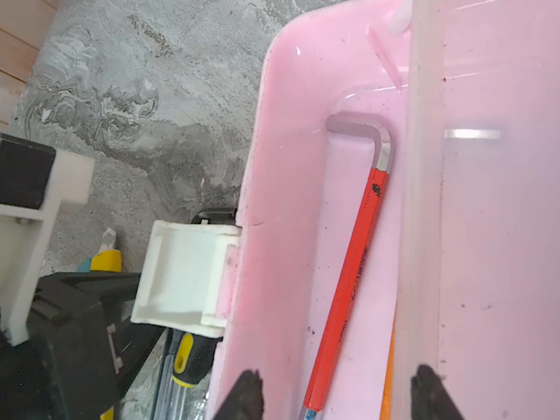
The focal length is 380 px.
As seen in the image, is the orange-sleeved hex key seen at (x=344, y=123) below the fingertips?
No.
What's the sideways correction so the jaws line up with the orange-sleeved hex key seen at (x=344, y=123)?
Around 1.4 cm right.
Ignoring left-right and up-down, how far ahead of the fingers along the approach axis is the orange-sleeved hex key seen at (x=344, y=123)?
17.8 cm in the pointing direction.
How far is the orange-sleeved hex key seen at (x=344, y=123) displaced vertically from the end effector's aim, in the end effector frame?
Roughly 0.1 cm up.
